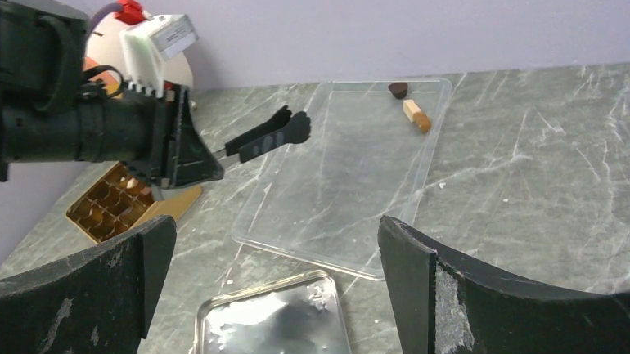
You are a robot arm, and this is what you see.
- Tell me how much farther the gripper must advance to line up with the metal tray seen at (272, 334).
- 4.8 centimetres
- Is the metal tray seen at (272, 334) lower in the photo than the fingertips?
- yes
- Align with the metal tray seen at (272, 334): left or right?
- left
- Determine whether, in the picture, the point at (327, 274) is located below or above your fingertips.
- below
